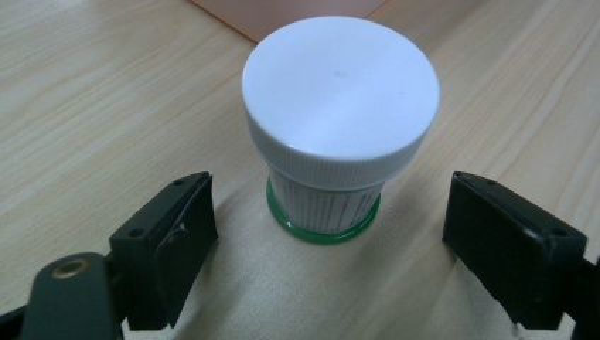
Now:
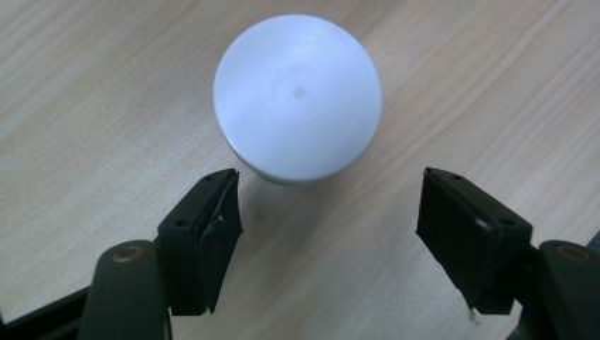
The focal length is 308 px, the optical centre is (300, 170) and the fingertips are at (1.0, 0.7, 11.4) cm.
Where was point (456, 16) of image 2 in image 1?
[477, 73]
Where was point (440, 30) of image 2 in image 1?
[465, 85]
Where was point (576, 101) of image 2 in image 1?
out of view
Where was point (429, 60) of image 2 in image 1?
[463, 110]
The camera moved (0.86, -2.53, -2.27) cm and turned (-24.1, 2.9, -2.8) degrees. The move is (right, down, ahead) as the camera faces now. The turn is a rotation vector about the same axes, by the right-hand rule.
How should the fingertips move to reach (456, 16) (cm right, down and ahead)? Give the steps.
Same point in image 1: (477, 73)
Lens distortion: small
With the camera's turn undone = (477, 73) rotated by (24.1, -2.9, 2.8) degrees = (508, -84)
Disparity in y = -84 - 16 = -100 px
Pixels from centre = -84 - 170 = -254 px
Depth = (focal length * move down - pixels from centre * move ahead) / disparity = (308 * (-2.53) - (-254) * (-2.27)) / (-100) = (-779.24 - 576.58) / (-100) = -1355.82 / (-100) = 13.6 cm
Right of the camera = (x - centre x) * depth / focal length = (456 - 300) * 13.6 / 308 = 6.9 cm
Down from the camera = (y - centre y) * depth / focal length = (16 - 170) * 13.6 / 308 = -6.8 cm
Offset = (right, down, depth) - fingertips = (6.9, -6.8, 13.6) - (1.0, 0.7, 11.4) = (5.9, -7.5, 2.2) cm
Between the fingers? no
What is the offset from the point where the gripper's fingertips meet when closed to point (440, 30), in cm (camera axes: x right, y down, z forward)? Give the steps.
Same point in image 1: (465, 85)
Lens distortion: small
With the camera's turn undone = (465, 85) rotated by (24.1, -2.9, 2.8) degrees = (490, -68)
Disparity in y = -68 - 30 = -98 px
Pixels from centre = -68 - 170 = -238 px
Depth = (focal length * move down - pixels from centre * move ahead) / disparity = (308 * (-2.53) - (-238) * (-2.27)) / (-98) = (-779.24 - 540.26) / (-98) = -1319.5 / (-98) = 13.5 cm
Right of the camera = (x - centre x) * depth / focal length = (440 - 300) * 13.5 / 308 = 6.1 cm
Down from the camera = (y - centre y) * depth / focal length = (30 - 170) * 13.5 / 308 = -6.1 cm
Offset = (right, down, depth) - fingertips = (6.1, -6.1, 13.5) - (1.0, 0.7, 11.4) = (5.1, -6.8, 2.1) cm
Between the fingers? no
